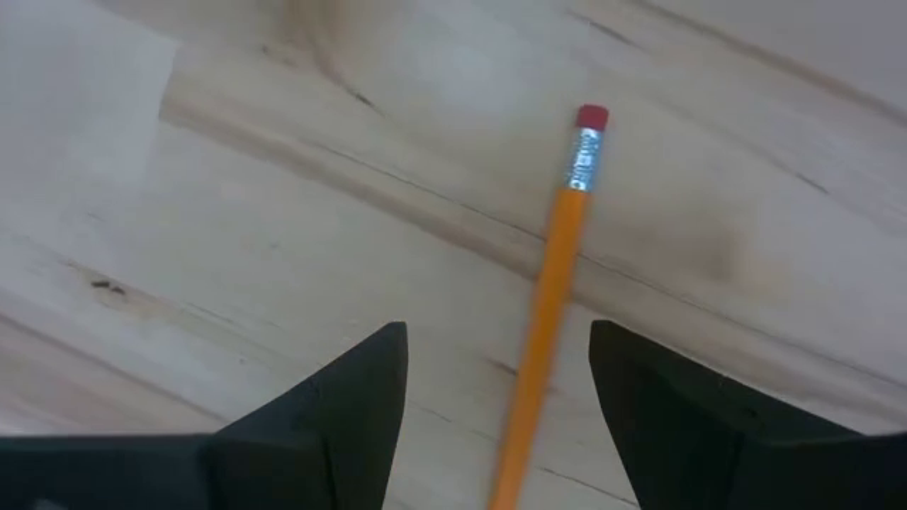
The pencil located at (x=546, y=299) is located 2 cm from the end effector's fingertips.
